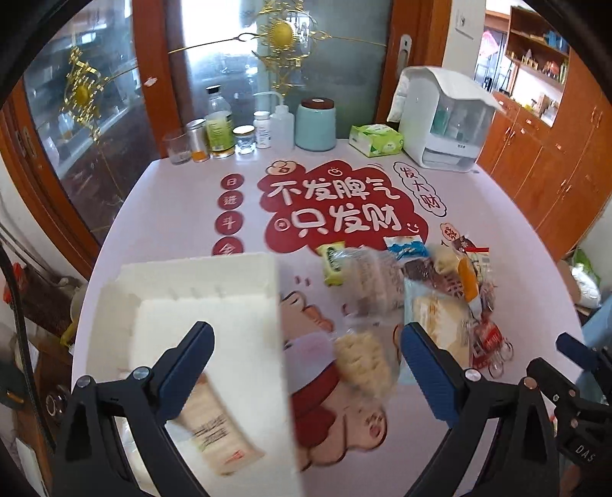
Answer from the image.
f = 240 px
What's the z-distance of pixel x=463, y=243 from the camera? Reply in plain English.
Answer: 0.386 metres, roughly.
What's the z-distance of pixel x=199, y=411 from the camera? Reply in plain English.
Answer: 0.213 metres, roughly.
What's the z-distance of pixel x=273, y=100 from the camera? Reply in plain English.
Answer: 0.536 metres, roughly.
What's the z-distance of pixel x=424, y=321 from the camera? Reply in plain English.
Answer: 0.262 metres, roughly.
What's the z-distance of pixel x=159, y=177 from the camera? Reply in plain English.
Answer: 0.512 metres, roughly.
What's the z-distance of pixel x=179, y=278 from the camera? Reply in plain English.
Answer: 0.275 metres, roughly.
0.43 metres: is pixel x=357, y=148 farther than that from the camera? (yes/no)
Answer: yes
How far is pixel x=199, y=411 from pixel x=463, y=243? Reply in plain English.
Answer: Roughly 0.513 metres.
